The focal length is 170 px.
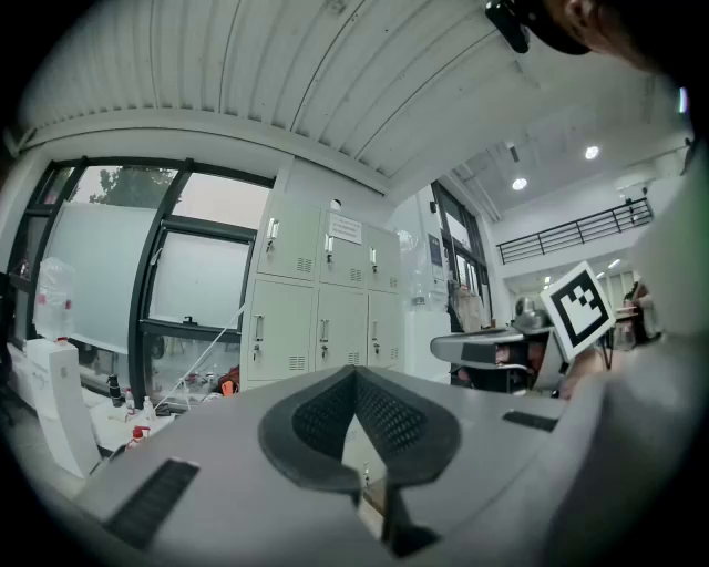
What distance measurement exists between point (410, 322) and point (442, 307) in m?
1.345

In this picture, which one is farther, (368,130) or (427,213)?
(427,213)

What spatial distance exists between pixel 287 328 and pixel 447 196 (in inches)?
200.20

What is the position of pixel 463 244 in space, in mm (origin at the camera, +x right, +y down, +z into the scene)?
(2754, -991, 3684)

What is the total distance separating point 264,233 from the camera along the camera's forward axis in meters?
0.702

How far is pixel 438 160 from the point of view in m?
1.260

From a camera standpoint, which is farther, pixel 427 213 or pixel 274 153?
pixel 427 213

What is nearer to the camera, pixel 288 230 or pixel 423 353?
pixel 288 230

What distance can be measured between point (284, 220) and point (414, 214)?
2.013 m

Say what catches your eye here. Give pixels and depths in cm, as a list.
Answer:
- lockers (321,299): 79.4 cm

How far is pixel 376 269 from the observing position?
0.981 meters

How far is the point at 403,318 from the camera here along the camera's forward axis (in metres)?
1.060

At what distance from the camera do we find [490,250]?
14.769 feet

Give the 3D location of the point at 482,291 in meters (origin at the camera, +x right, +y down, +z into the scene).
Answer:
(3.514, 0.217, 3.898)

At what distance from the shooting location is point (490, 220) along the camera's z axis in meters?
5.068

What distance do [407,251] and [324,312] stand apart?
0.870 metres

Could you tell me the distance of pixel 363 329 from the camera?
886 mm

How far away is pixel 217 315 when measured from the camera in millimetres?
1088
